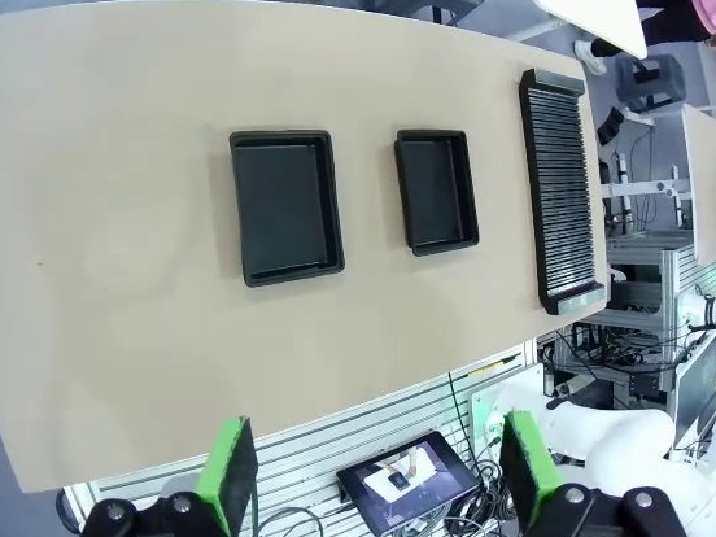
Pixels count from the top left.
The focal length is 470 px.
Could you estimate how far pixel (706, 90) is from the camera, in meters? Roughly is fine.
3.74 m
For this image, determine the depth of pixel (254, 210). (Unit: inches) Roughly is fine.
23 in
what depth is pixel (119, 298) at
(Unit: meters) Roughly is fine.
0.51 m
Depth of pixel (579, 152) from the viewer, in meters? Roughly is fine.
0.90 m
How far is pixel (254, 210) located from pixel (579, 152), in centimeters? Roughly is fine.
71 cm
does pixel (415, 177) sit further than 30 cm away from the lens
Yes
